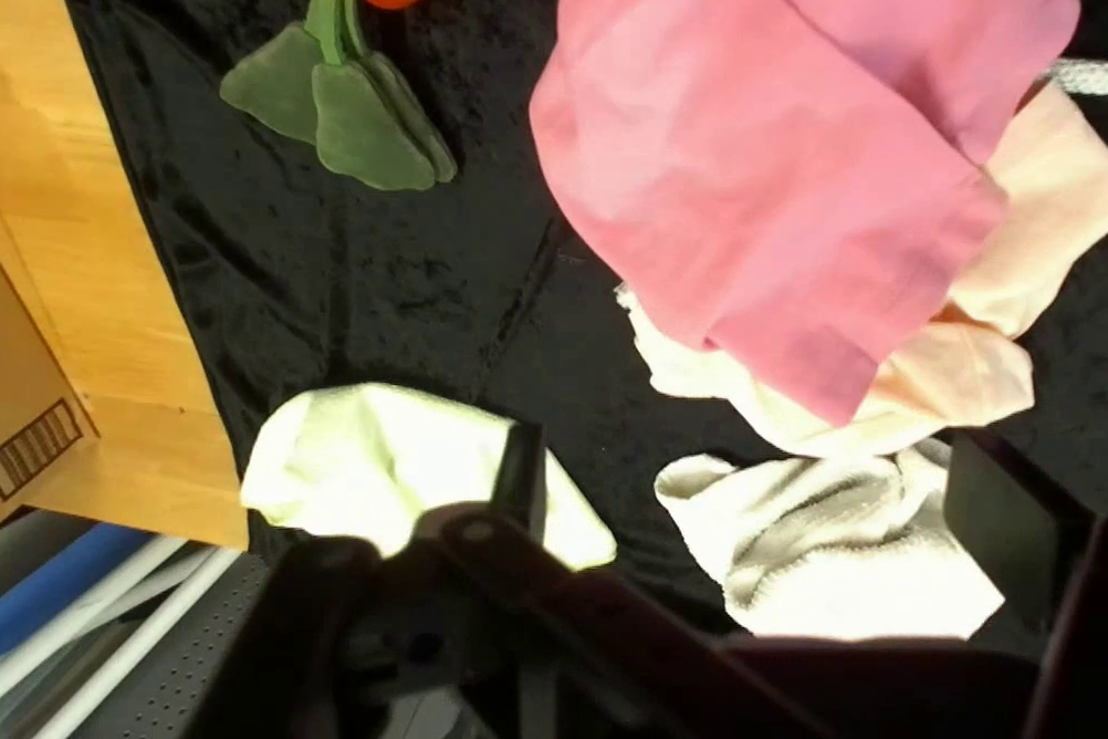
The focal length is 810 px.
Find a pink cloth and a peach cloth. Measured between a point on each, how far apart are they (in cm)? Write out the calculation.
Pink cloth: at (764, 187), depth ≈ 31.0 cm
Peach cloth: at (955, 375), depth ≈ 36.2 cm
Gap across the image ≈ 12.1 cm
Depth gap = 36.2 − 31.0 = 5.2 cm
Total distance = √(gap across the image² + depth gap²) = √(12.1² + 5.2²) = 13.2 cm
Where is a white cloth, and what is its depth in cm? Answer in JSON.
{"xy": [376, 453], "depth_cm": 51.0}
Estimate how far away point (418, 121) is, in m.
0.401
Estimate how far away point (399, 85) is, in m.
0.387
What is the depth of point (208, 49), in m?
0.437
